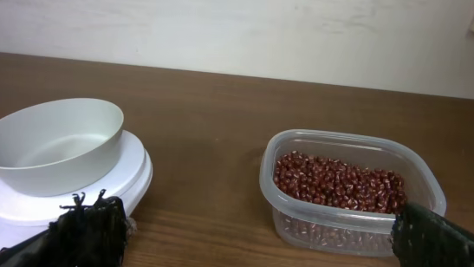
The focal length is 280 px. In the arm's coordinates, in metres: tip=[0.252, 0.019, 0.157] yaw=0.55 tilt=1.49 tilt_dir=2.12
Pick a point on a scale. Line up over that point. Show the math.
Scale: at (22, 213)
Going straight down, the gripper lands: below the picture
Offset right in the picture ≈ -0.207 m
Offset up in the picture ≈ 0.104 m
Picture right, in the arm's axes = (cos(yaw), sin(yaw)) = (cos(0.55), sin(0.55)) = (0.853, 0.523)
Picture up, in the arm's axes = (-sin(yaw), cos(yaw)) = (-0.523, 0.853)
Move = offset right × picture right + offset up × picture up = -0.207 × (0.853, 0.523) + 0.104 × (-0.523, 0.853) = (-0.231, -0.020) m
Goal = tip + move = (0.252, 0.019) + (-0.231, -0.020) = (0.021, -0.001) m
Length of the move = √((-0.231)² + (-0.020)²) = 0.232 m
Already lined up (within 0.02 m)? 0.232 ≥ 0.02, so no
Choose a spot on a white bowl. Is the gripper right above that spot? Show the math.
White bowl: at (54, 141)
Going straight down, the gripper lands: below the picture
Offset right in the picture ≈ -0.233 m
Offset up in the picture ≈ 0.191 m
Picture right, in the arm's axes = (cos(yaw), sin(yaw)) = (cos(0.55), sin(0.55)) = (0.853, 0.523)
Picture up, in the arm's axes = (-sin(yaw), cos(yaw)) = (-0.523, 0.853)
Move = offset right × picture right + offset up × picture up = -0.233 × (0.853, 0.523) + 0.191 × (-0.523, 0.853) = (-0.299, 0.041) m
Goal = tip + move = (0.252, 0.019) + (-0.299, 0.041) = (-0.047, 0.060) m
Length of the move = √((-0.299)² + 0.041²) = 0.302 m
Lined up (within 0.02 m)? 0.302 ≥ 0.02, so no
